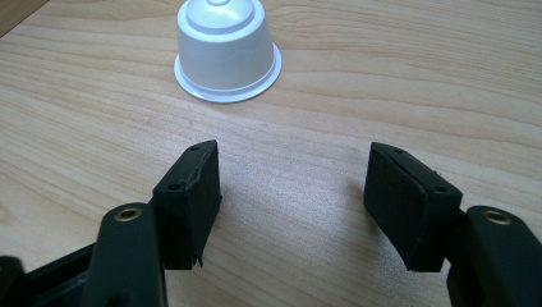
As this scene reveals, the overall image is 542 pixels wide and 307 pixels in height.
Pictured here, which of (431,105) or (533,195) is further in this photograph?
(431,105)

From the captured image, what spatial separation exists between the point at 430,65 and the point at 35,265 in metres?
0.19

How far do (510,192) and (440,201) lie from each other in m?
0.07

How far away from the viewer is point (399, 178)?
0.245 ft

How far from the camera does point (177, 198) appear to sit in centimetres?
6.1

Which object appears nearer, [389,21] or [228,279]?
[228,279]

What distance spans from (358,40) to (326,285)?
4.91 inches

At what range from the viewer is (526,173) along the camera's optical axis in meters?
0.11

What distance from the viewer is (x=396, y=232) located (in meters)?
0.08

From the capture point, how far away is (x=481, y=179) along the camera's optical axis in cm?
11.1

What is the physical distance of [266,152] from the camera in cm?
11.7

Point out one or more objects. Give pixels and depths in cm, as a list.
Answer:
- white plastic capsule [228, 47]: 11.2 cm

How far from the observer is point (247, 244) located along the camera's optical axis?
99 mm

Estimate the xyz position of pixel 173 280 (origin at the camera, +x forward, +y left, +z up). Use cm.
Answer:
(9.3, 3.3, -4.3)

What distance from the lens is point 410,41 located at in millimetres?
150

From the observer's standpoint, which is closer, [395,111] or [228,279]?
[228,279]

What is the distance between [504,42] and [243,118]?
0.15 metres

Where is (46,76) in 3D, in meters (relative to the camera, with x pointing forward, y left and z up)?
(0.138, 0.112, 0.039)
